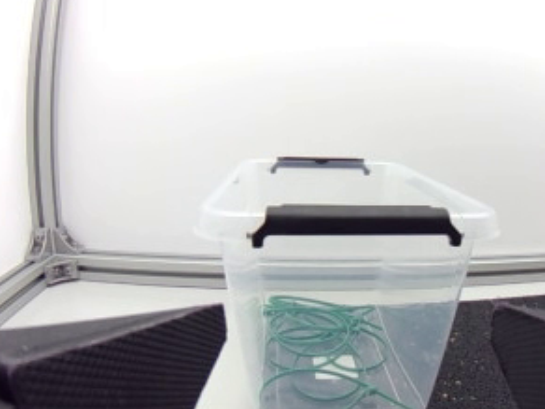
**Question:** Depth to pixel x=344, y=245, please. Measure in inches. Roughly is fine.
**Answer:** 10 inches

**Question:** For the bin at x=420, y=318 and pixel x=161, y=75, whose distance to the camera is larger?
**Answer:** pixel x=161, y=75

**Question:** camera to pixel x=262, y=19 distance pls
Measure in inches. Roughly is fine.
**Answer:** 23 inches

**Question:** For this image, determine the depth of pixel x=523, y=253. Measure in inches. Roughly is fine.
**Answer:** 25 inches

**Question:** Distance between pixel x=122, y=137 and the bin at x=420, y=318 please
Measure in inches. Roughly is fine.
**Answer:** 21 inches

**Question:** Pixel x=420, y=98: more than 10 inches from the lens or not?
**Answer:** yes

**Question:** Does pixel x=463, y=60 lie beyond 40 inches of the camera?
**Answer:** no

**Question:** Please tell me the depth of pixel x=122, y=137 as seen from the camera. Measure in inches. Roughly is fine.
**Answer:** 25 inches

